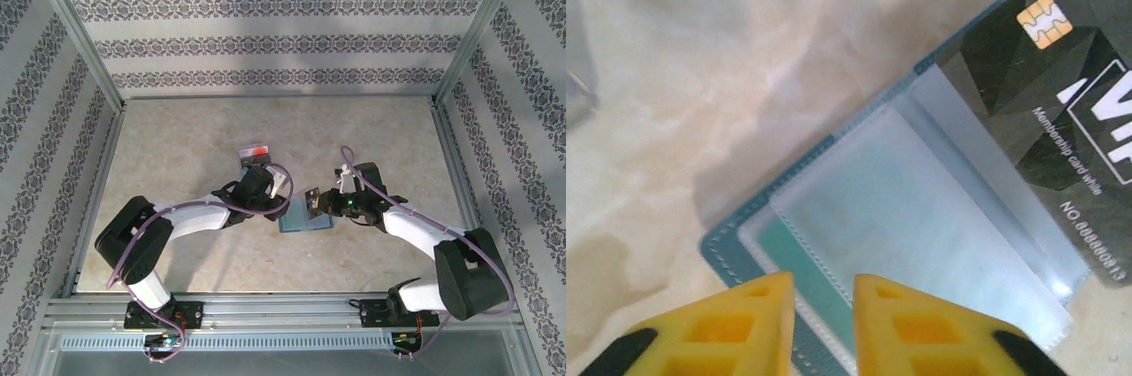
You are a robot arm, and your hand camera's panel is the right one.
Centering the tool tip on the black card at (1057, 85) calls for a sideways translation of 2 in right.
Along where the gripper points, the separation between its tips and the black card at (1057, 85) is 1 in.
